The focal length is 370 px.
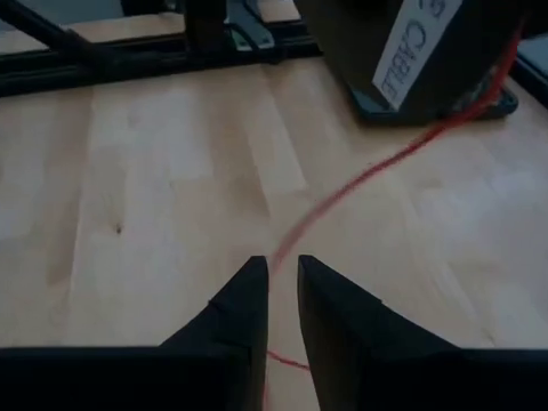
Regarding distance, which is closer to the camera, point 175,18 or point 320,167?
point 320,167

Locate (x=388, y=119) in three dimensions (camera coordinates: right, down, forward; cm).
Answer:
(12.1, -9.2, 40.4)

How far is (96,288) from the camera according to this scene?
0.923 ft

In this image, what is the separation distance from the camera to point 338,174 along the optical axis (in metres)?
0.368

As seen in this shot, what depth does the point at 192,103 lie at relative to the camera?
43.4cm

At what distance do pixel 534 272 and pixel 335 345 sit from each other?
0.304 metres

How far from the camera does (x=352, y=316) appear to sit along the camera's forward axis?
0.226 ft

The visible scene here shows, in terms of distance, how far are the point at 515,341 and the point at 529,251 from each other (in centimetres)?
8.6

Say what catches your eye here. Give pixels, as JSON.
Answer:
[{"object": "cord", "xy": [379, 166]}]

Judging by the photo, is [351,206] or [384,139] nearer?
[351,206]

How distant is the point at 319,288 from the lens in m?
0.082

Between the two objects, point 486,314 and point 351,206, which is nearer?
point 486,314

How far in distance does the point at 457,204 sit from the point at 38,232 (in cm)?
37.6

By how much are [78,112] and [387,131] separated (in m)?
0.353

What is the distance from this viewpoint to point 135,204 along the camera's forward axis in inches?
13.19

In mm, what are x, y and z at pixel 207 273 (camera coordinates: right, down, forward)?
(-54, 54, 294)

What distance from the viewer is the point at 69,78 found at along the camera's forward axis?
0.443 metres

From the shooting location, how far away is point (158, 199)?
34.1 centimetres
